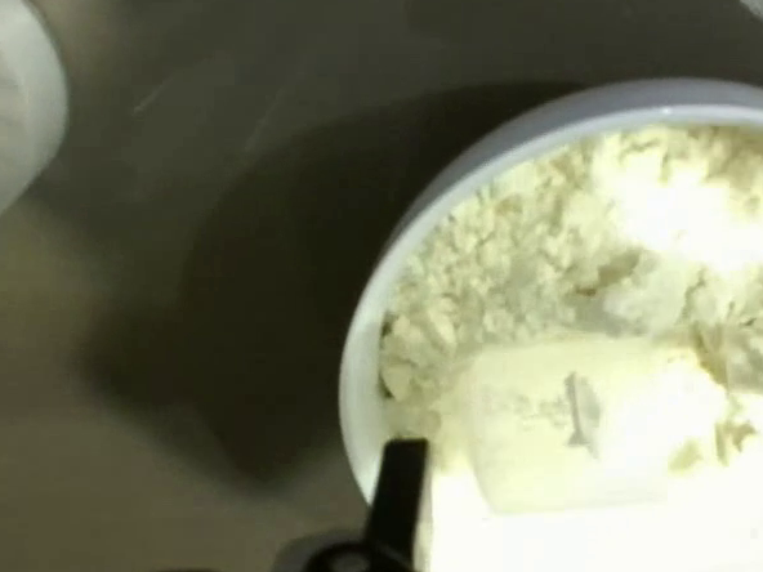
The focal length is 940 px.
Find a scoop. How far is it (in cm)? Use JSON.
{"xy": [590, 411], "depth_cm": 23.7}
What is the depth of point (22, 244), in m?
0.28
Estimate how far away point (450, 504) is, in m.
0.25
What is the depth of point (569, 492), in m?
0.25
